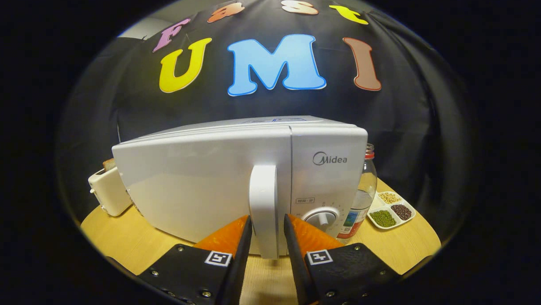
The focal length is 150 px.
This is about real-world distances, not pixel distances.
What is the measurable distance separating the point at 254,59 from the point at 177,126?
16.94 inches

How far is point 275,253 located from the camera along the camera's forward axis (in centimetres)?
12.4

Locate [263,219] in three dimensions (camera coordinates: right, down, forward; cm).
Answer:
(-0.6, 6.0, 10.3)

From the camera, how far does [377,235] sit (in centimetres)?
18.8

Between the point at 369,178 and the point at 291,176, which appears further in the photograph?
the point at 369,178

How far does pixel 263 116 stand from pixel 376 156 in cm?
45.6

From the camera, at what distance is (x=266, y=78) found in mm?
430

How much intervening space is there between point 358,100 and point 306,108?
0.641 feet

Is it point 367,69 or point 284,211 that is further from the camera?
point 367,69

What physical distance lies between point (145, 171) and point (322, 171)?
0.199 m

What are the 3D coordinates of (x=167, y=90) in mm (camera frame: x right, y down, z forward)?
(-457, -326, 469)

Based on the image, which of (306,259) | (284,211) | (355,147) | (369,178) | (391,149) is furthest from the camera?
(391,149)

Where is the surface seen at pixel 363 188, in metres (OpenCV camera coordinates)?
(0.119, 0.052, 0.154)

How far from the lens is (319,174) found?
112mm

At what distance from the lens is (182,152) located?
0.114m

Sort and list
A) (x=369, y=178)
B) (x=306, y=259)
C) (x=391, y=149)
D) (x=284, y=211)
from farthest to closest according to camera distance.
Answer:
(x=391, y=149), (x=369, y=178), (x=284, y=211), (x=306, y=259)

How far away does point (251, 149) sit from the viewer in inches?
4.26

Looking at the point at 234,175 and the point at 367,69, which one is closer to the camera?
the point at 234,175

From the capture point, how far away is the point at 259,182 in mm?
100

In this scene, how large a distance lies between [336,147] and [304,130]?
2.9 cm

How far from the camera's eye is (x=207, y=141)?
0.108 metres

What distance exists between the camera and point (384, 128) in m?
0.415

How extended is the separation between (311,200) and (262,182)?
5.5 centimetres
